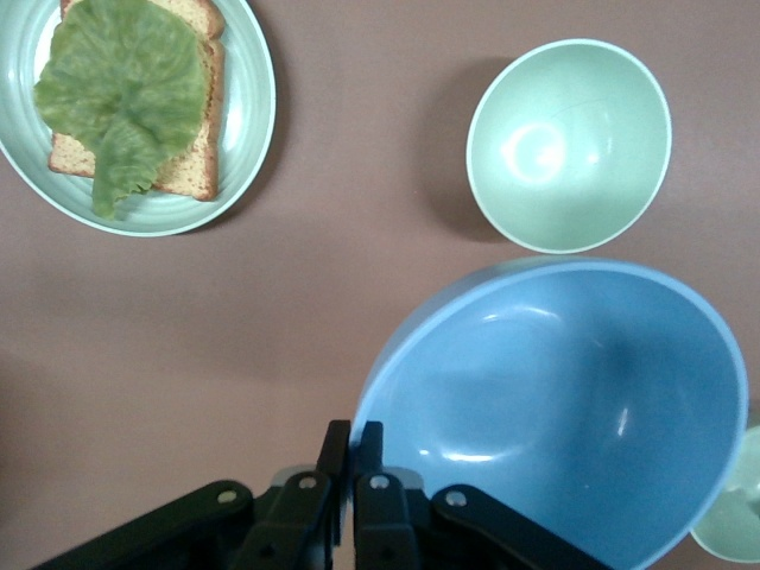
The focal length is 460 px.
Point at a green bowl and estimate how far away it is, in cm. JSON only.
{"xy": [571, 137], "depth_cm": 34.0}
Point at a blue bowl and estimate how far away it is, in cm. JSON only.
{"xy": [571, 386], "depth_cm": 19.5}
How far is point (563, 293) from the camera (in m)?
0.173
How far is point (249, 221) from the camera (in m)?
0.361
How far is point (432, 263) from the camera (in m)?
0.372
